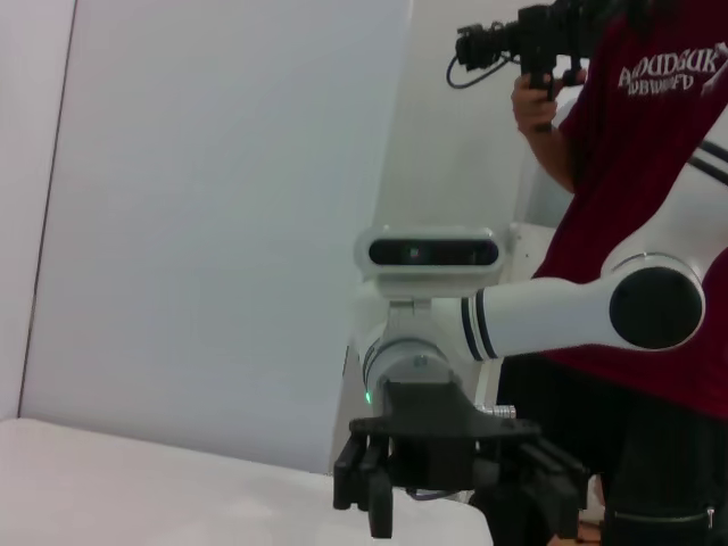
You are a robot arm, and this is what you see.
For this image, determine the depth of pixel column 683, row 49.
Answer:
98.0 cm
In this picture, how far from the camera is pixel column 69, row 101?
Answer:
84.2 cm
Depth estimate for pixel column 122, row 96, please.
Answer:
84.4 cm
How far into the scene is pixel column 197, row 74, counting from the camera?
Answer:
84.5 cm
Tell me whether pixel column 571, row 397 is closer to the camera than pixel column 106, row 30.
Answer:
nope
